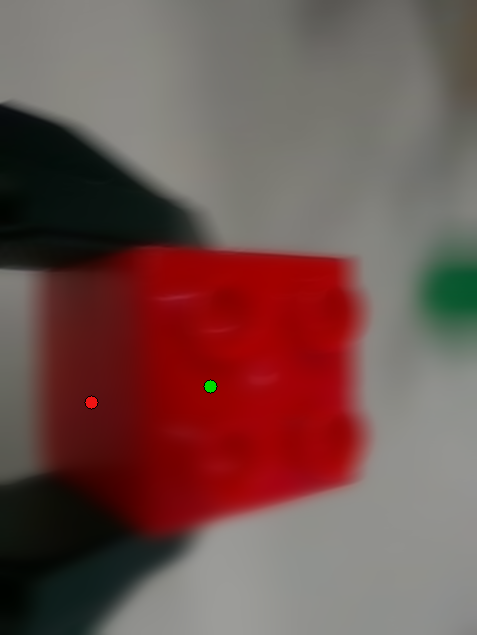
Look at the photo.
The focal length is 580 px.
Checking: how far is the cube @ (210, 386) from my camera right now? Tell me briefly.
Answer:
I'd say 6.8 centimetres.
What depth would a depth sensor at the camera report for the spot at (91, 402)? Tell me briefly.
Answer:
I'd say 7.5 centimetres.
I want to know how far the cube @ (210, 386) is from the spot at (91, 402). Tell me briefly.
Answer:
I'd say 1.7 centimetres.
